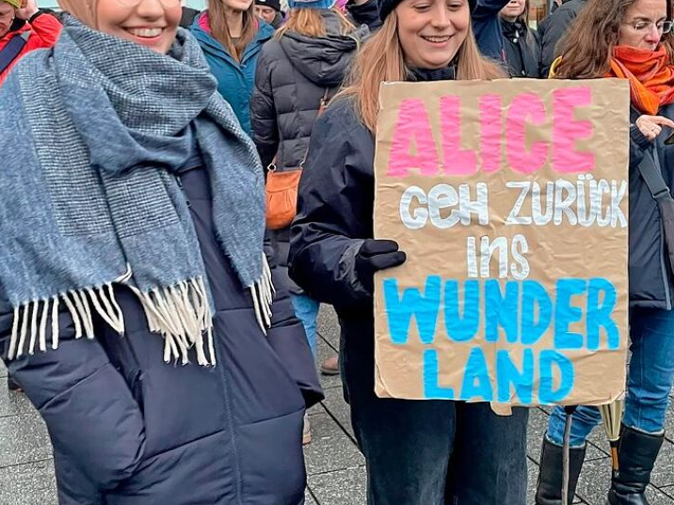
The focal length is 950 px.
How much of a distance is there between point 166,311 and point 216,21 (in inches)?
129

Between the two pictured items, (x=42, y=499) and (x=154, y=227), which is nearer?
(x=154, y=227)

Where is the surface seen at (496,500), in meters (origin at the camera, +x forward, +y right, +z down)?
(2.32, 0.39, 0.61)

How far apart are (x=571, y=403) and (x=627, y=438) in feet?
4.06

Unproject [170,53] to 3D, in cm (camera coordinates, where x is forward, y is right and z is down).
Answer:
(202, -35, -42)

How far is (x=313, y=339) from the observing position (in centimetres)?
452

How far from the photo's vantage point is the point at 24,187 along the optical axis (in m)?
1.79

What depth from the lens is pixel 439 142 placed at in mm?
2095

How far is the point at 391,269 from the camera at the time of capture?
6.81 ft

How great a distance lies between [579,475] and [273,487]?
1.87 meters

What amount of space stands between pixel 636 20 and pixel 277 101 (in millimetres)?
1706

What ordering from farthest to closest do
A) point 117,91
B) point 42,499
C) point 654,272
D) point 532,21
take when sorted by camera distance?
point 532,21, point 42,499, point 654,272, point 117,91

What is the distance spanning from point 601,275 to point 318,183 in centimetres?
68

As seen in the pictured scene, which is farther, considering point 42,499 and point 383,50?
point 42,499

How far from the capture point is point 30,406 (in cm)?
471

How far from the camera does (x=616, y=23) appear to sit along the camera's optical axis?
9.66ft

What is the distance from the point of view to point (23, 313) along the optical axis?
5.96ft

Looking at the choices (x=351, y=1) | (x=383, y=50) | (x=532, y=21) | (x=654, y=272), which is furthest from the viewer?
(x=532, y=21)

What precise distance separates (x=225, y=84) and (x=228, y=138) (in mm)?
2895

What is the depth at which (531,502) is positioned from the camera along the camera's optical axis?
11.6 feet

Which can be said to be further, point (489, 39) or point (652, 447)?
point (489, 39)

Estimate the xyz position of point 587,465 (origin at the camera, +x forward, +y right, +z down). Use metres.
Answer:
(3.74, 0.99, 0.84)

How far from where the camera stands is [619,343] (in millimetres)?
2055
